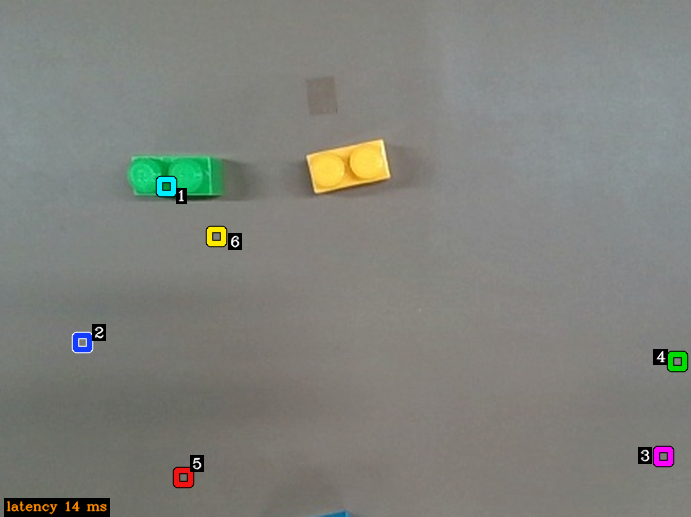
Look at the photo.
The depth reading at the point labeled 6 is 21.3 in.
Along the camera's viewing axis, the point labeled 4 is 20.9 in out.
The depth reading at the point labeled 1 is 19.4 in.
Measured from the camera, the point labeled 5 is 22.3 in away.
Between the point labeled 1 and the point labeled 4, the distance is 18.6 in.
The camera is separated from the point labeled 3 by 21.3 in.
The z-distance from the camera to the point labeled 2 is 22.0 in.
